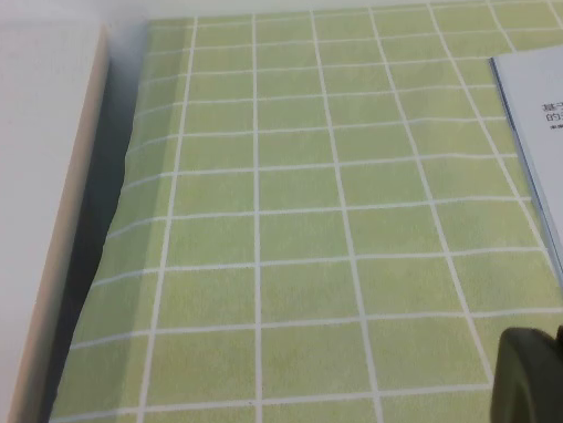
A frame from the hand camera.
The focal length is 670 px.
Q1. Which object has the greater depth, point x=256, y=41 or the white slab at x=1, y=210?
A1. point x=256, y=41

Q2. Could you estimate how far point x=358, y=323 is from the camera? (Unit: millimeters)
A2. 303 millimeters

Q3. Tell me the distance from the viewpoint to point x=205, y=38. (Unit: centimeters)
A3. 52.7 centimeters

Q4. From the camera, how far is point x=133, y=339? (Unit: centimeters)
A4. 30.1 centimeters

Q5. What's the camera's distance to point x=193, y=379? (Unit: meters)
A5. 0.284 meters

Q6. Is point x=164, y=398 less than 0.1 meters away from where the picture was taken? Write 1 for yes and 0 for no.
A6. 0

